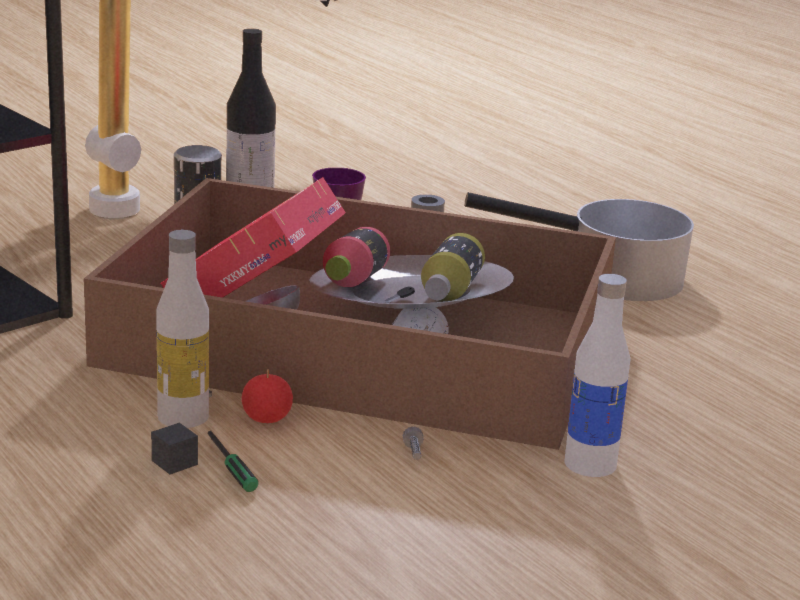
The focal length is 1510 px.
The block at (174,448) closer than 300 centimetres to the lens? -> yes
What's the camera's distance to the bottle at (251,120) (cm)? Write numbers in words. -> two hundred twenty-nine centimetres
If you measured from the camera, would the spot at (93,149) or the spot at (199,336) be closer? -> the spot at (199,336)
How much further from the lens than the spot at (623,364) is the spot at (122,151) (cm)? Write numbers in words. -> sixty-six centimetres
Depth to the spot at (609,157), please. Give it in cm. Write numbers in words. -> two hundred seventy-seven centimetres
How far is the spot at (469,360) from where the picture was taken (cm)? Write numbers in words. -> one hundred seventy-four centimetres
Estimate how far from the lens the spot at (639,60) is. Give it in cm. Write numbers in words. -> three hundred forty-three centimetres
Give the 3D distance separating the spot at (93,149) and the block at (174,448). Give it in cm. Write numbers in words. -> eighty-two centimetres
